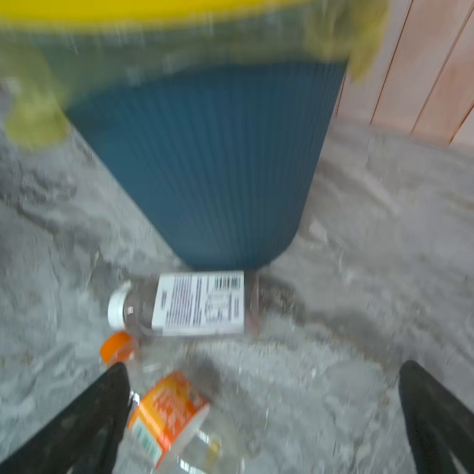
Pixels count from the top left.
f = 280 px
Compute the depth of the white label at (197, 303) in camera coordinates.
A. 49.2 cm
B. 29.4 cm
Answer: B
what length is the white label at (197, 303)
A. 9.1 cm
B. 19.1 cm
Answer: A
